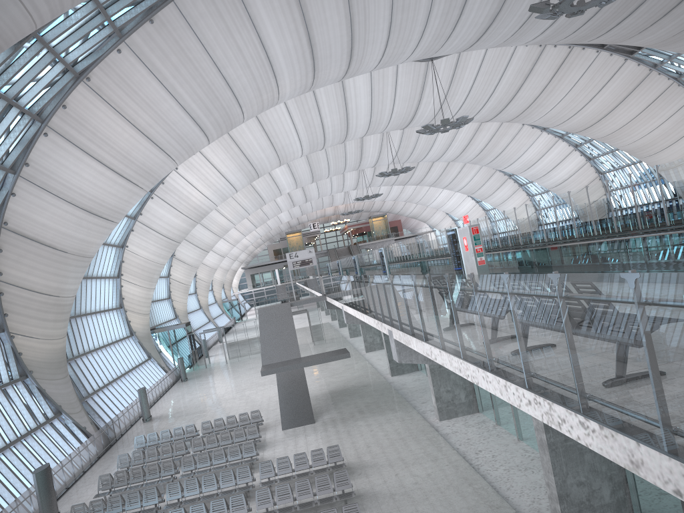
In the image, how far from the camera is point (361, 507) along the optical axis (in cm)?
1568

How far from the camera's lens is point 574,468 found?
488 inches

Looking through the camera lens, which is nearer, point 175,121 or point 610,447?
point 610,447

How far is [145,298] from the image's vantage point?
46.0 meters

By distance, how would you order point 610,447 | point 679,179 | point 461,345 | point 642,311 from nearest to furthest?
point 642,311 → point 610,447 → point 461,345 → point 679,179

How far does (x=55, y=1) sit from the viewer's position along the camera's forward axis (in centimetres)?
1368

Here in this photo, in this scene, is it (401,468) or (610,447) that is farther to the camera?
(401,468)

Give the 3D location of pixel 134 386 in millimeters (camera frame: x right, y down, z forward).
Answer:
(-13551, 8488, 38702)

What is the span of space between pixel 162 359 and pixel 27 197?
2633cm

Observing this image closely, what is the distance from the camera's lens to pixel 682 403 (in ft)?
10.3

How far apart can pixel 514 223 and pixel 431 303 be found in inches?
522

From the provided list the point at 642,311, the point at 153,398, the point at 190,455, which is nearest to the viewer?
the point at 642,311

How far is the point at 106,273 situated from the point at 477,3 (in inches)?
1140

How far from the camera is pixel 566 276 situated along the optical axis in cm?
417

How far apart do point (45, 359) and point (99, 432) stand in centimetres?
421

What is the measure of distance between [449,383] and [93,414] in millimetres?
18917

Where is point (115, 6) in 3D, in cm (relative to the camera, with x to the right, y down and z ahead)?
(-771, -851, 2015)

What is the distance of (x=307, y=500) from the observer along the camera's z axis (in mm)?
16864

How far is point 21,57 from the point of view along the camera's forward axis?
1888cm

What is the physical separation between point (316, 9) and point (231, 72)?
178 inches

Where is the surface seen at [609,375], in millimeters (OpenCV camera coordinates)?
(1735, 769, 3842)

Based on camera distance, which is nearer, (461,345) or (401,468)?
(461,345)

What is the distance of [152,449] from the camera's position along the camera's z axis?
23.0 m
